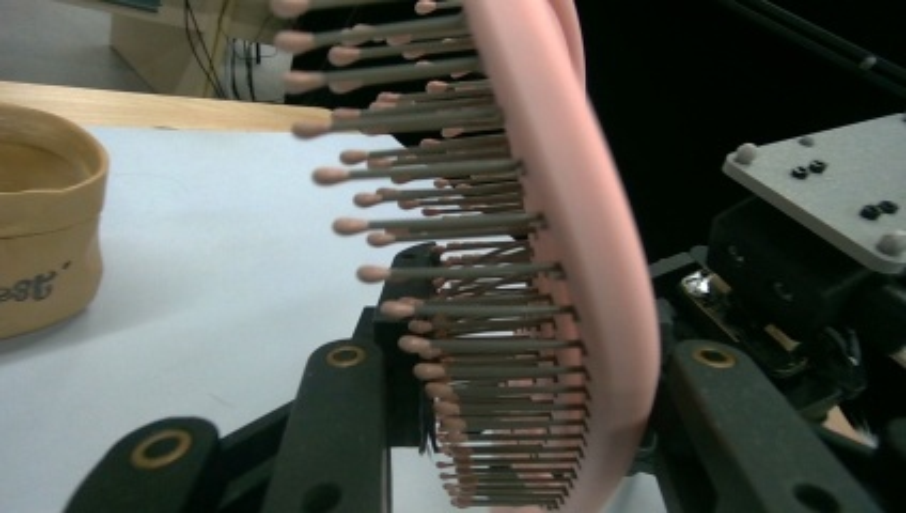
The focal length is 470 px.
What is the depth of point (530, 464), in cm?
8.5
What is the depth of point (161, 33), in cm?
151.6
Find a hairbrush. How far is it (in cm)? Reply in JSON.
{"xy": [498, 347], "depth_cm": 7.5}
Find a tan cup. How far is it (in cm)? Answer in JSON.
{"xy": [52, 154], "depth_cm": 20.6}
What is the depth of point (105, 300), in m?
0.232
